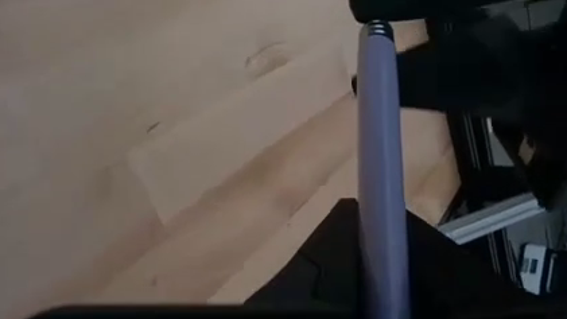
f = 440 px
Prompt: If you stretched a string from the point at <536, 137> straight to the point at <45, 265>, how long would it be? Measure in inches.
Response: 7.9 inches

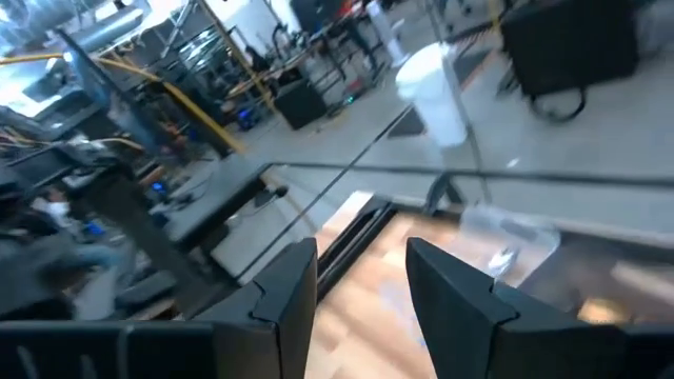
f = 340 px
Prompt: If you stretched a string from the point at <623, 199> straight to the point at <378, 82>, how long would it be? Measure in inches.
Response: 143.6 inches

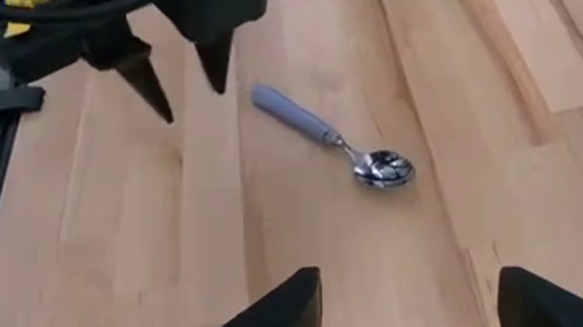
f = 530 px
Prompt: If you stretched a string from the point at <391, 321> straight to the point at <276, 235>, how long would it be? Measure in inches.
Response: 3.9 inches

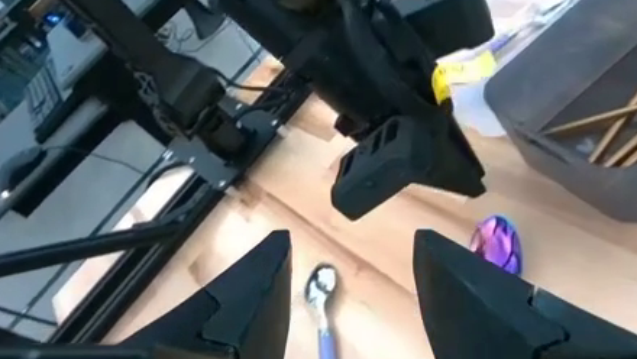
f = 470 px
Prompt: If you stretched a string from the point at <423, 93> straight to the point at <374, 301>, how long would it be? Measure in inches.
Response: 8.5 inches

